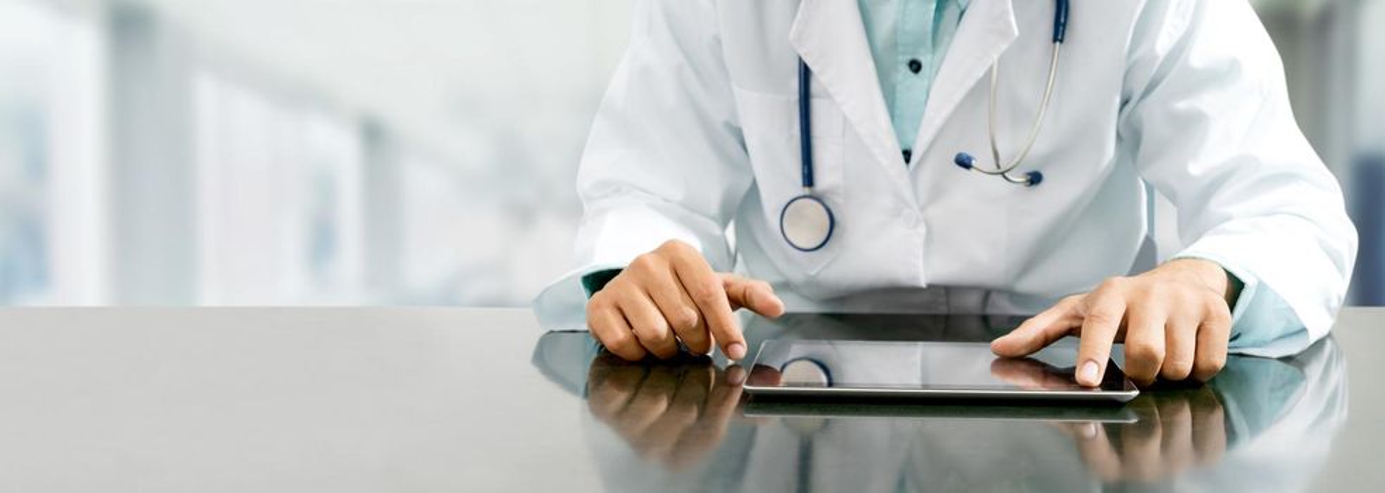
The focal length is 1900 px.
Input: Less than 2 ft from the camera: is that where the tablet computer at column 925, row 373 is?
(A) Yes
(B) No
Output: (B)
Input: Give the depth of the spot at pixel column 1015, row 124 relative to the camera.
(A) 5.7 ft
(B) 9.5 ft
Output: (A)
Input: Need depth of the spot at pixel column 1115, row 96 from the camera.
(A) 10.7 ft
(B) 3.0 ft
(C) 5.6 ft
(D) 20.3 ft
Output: (C)
